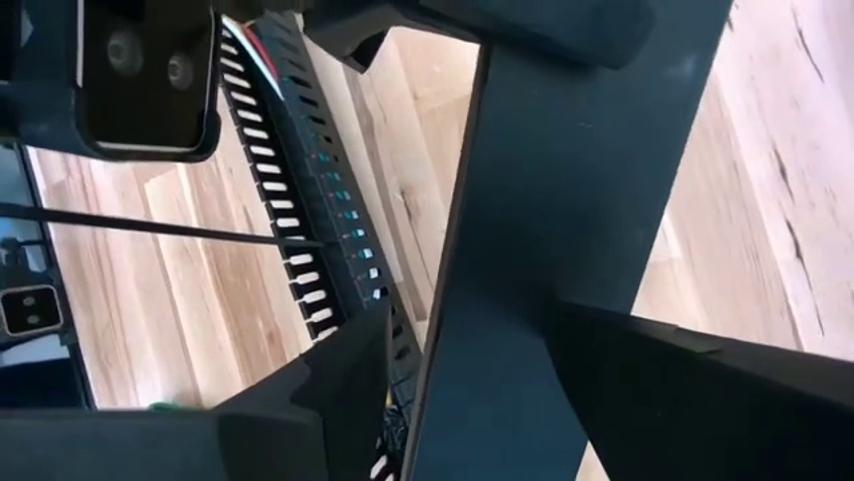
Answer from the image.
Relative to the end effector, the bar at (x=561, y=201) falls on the right.
